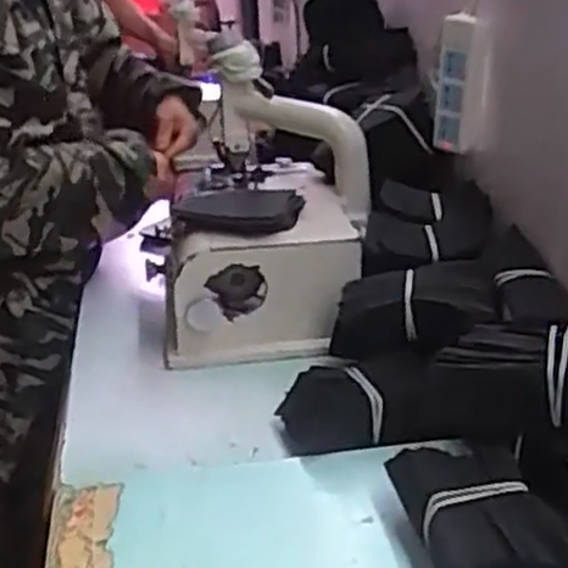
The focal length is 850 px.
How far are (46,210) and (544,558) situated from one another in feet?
2.443

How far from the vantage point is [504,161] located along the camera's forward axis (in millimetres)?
1096

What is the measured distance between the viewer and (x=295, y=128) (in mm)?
1133

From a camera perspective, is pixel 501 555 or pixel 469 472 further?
pixel 469 472

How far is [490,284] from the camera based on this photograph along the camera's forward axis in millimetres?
944

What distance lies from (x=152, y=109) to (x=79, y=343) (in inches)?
17.26

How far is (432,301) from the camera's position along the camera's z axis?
88.5 centimetres

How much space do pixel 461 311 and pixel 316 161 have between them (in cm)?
47.1

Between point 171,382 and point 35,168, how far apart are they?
0.301 metres

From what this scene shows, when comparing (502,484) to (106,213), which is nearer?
(502,484)

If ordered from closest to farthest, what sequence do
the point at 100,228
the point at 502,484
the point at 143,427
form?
the point at 502,484 < the point at 143,427 < the point at 100,228

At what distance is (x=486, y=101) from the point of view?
1.133 meters

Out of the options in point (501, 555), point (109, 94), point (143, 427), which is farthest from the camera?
point (109, 94)

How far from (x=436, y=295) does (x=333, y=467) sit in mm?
213

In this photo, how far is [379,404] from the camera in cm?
82.3

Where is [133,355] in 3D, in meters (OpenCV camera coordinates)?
(-0.193, 0.091, 1.085)

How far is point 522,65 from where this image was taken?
1028mm

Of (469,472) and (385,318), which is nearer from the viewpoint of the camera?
(469,472)

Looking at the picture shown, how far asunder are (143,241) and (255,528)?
2.562 ft

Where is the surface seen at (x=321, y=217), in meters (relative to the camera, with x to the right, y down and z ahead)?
(0.048, -0.086, 1.097)

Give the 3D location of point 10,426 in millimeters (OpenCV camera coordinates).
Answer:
(-371, 192, 1151)

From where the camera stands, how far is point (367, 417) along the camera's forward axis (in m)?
0.827

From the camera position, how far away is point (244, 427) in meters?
0.896
